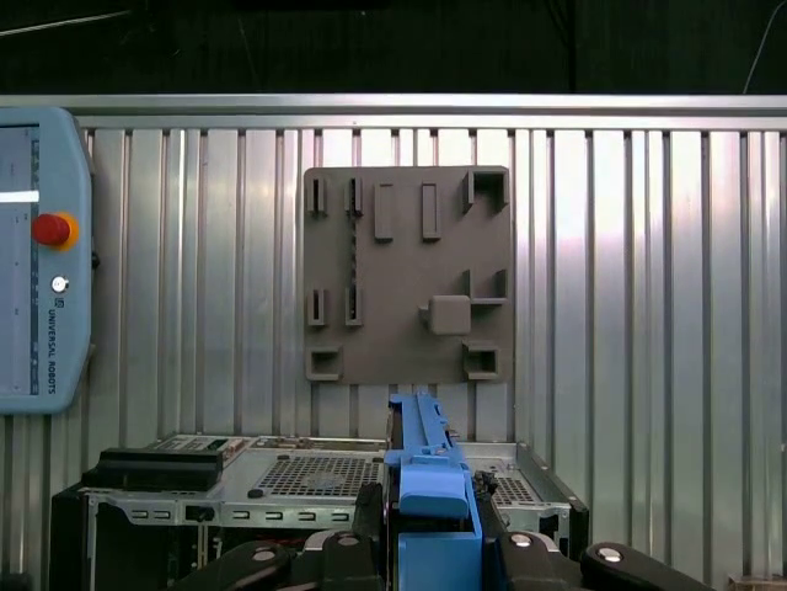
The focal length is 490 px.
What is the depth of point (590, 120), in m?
0.491
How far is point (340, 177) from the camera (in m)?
0.484
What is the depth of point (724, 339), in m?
0.486
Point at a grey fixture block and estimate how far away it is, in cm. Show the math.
Pixel: (408, 249)
Endpoints: (408, 168), (408, 382)
Span in the image = 382 - 168 = 214 px
Actual span ≈ 21.2 cm
Depth = focal length · actual span / span in the image = 490 · 21.2 / 214 = 48.5 cm
